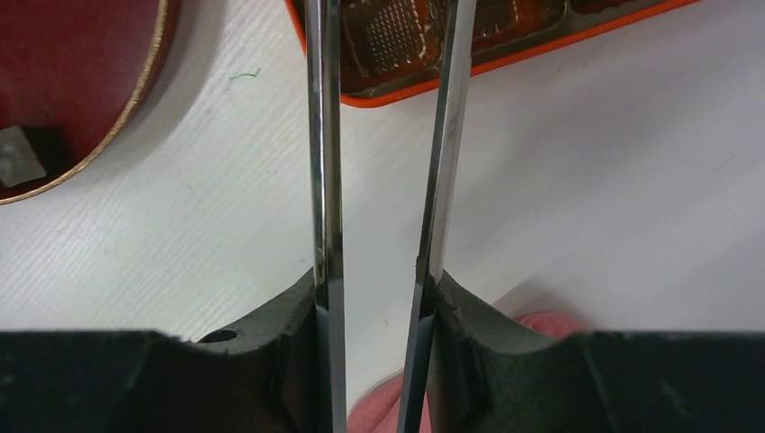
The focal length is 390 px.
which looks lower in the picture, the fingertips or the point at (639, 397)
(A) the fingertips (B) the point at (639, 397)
B
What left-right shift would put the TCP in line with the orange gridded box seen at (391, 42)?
0.7 cm to the right
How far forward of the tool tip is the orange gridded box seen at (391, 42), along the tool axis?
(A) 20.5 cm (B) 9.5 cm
B
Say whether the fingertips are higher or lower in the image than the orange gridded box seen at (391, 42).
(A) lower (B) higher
A
